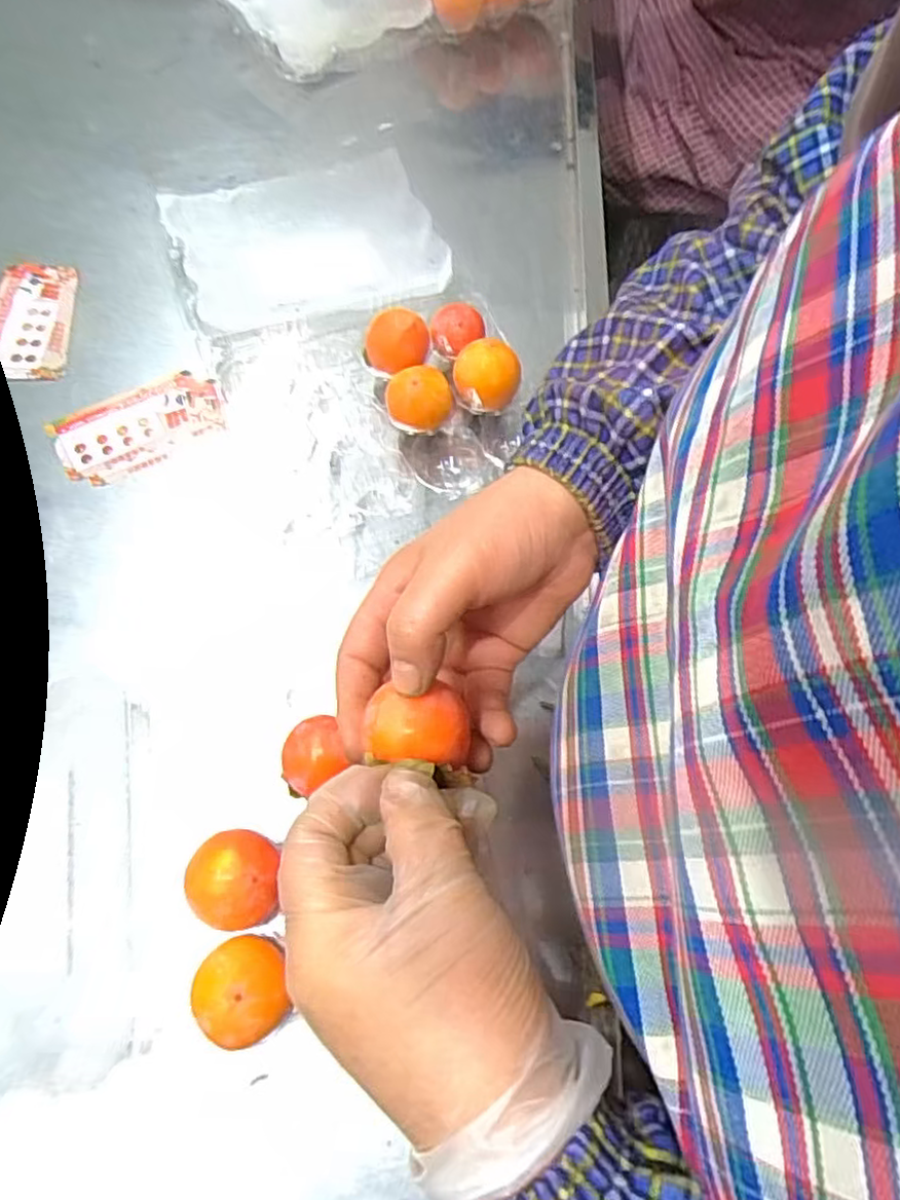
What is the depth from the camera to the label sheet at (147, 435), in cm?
44.7
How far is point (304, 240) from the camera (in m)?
0.485
